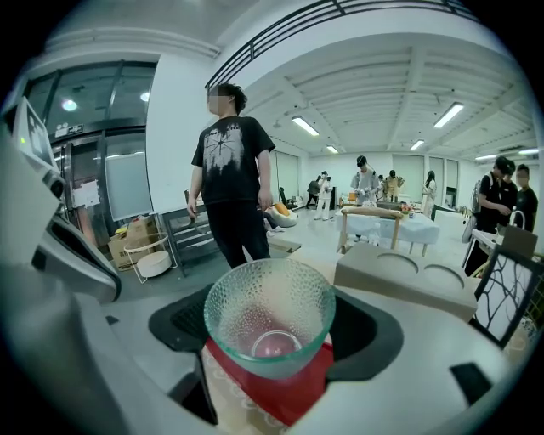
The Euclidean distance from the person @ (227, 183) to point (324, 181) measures 3557 mm.
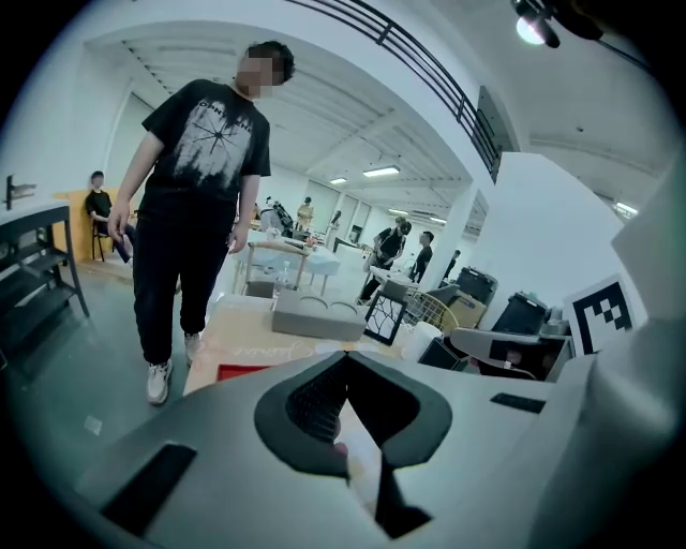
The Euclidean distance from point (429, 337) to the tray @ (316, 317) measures 286 mm.
